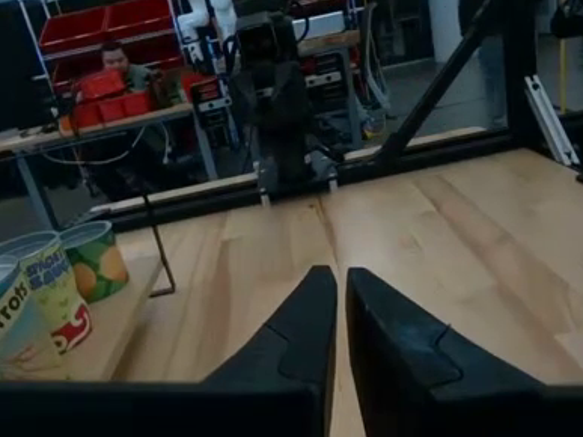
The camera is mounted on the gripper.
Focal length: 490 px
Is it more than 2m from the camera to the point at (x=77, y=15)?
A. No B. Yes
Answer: B
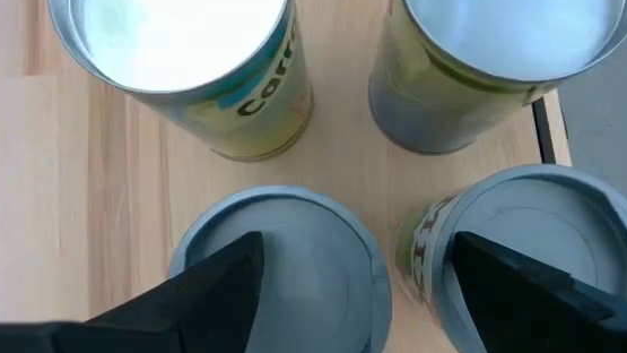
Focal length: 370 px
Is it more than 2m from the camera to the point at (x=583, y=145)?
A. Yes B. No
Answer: B
